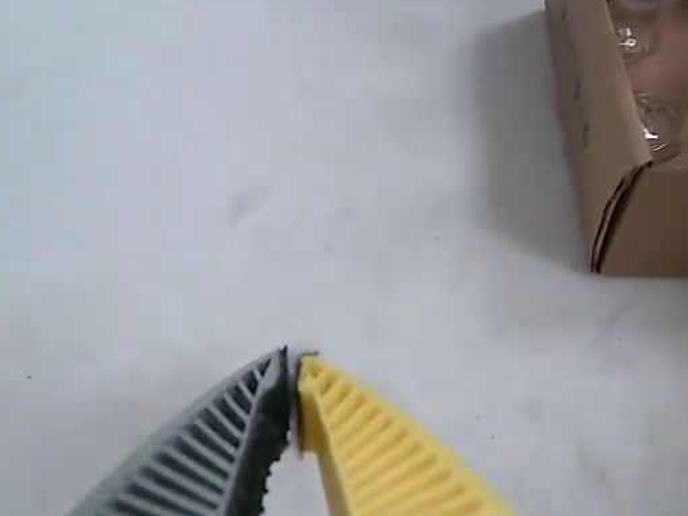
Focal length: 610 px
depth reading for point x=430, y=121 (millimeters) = 237
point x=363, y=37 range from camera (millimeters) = 272
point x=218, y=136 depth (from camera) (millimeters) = 249
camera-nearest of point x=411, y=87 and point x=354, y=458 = point x=354, y=458
